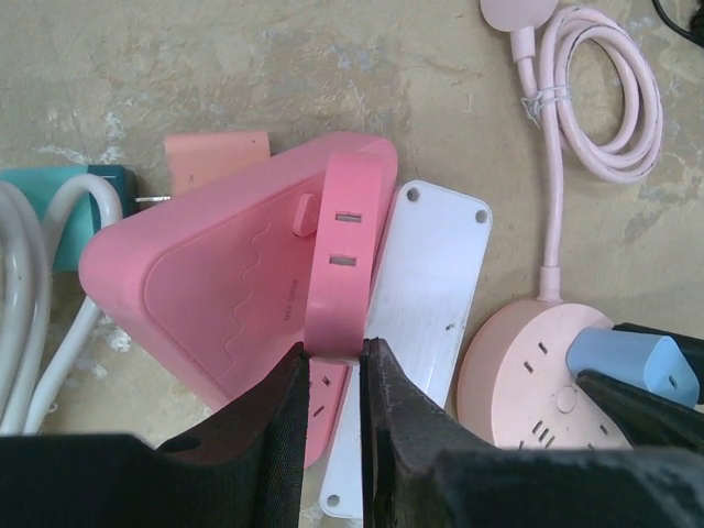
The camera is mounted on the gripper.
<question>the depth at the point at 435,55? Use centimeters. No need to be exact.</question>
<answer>The camera is 24cm from the point at 435,55.</answer>
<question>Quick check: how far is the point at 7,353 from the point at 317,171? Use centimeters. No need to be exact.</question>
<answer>I'd say 12cm.</answer>
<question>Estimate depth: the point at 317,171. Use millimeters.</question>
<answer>I'd estimate 180mm.</answer>
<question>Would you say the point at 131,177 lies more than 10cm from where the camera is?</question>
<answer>Yes</answer>
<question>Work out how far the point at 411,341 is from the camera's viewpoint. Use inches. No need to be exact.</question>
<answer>Close to 9in.</answer>
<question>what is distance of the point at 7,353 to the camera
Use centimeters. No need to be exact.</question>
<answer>The camera is 16cm from the point at 7,353.</answer>
